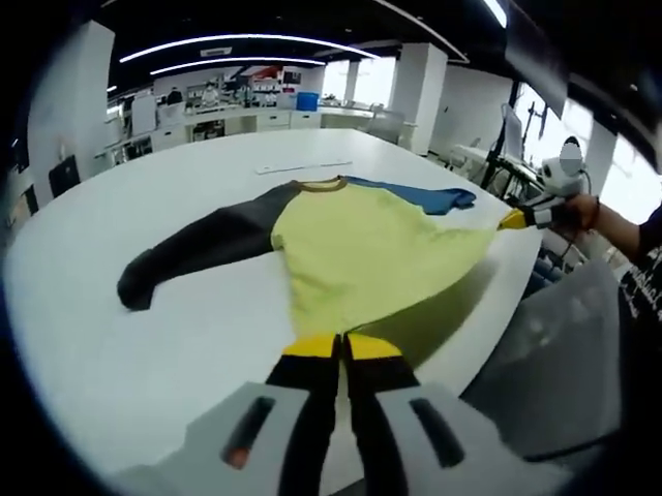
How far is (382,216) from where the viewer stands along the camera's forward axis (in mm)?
394

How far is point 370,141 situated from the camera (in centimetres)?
100.3

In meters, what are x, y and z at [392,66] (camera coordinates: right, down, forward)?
(1.385, -4.603, 4.193)

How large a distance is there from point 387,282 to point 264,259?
160 mm

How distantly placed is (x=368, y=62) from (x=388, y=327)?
6.93 meters

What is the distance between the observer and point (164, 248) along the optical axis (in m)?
0.21

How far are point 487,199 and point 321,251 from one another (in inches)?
25.13

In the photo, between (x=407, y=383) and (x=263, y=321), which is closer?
(x=407, y=383)

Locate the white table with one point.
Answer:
(123, 313)

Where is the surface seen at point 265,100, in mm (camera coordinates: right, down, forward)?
(-1961, -3760, 4642)

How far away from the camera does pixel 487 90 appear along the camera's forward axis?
10.208ft

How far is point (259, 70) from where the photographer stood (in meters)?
4.75

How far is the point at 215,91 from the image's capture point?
3846 millimetres

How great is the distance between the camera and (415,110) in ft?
11.88

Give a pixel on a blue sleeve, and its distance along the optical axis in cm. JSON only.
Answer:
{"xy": [425, 194], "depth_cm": 51.7}

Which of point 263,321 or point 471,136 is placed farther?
point 471,136

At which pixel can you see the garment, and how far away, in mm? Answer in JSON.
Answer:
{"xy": [361, 254], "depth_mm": 303}

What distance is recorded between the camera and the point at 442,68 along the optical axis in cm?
318.8

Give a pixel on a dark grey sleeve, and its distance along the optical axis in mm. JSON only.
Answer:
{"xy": [197, 248], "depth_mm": 242}

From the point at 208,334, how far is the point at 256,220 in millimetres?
180

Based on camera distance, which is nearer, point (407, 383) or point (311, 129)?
point (407, 383)
